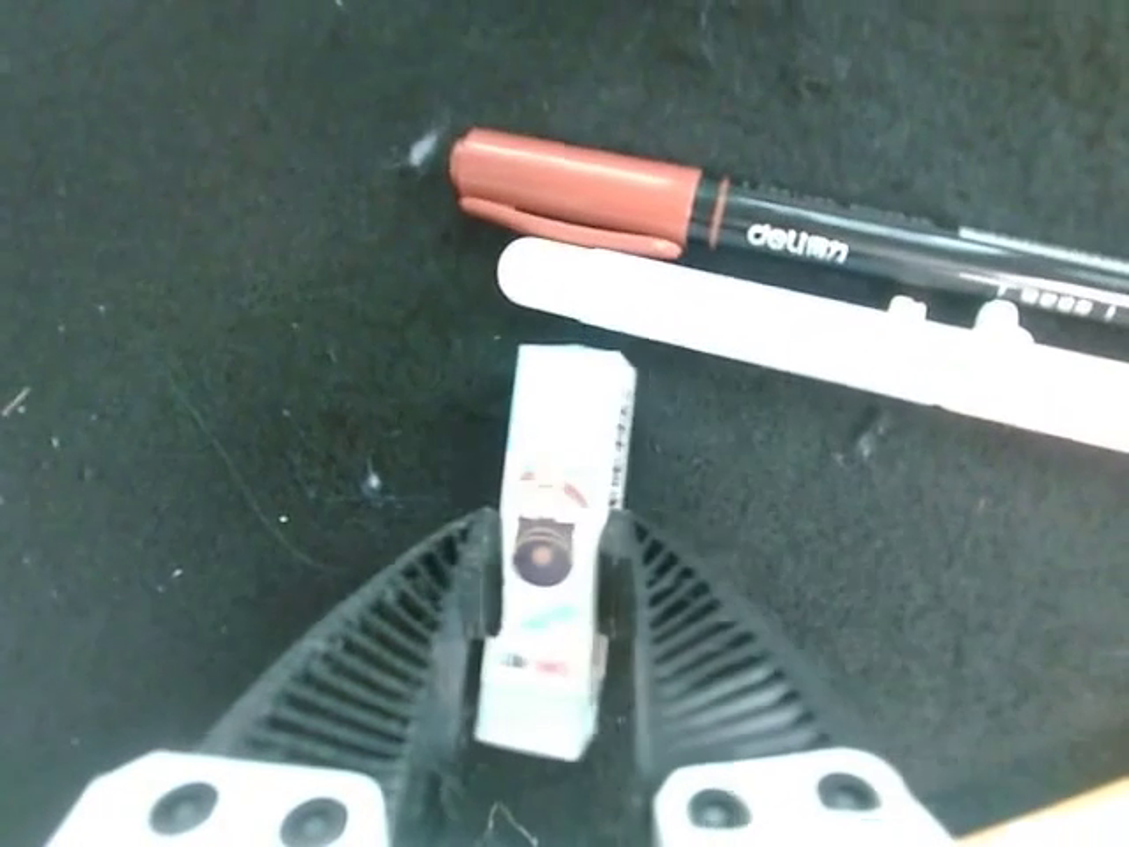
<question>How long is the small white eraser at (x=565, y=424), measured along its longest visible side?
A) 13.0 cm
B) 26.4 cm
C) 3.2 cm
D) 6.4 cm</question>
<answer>D)</answer>
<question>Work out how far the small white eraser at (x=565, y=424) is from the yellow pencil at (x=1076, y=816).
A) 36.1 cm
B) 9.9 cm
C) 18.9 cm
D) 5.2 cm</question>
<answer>B)</answer>
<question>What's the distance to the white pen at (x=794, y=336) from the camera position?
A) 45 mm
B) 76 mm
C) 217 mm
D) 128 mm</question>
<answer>D)</answer>
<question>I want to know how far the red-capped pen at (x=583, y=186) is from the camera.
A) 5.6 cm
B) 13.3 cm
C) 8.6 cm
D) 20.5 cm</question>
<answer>B)</answer>
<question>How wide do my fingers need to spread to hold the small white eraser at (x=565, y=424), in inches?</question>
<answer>0.6 in</answer>
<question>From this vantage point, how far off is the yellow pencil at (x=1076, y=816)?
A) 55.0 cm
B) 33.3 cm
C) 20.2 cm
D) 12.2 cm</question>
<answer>D)</answer>
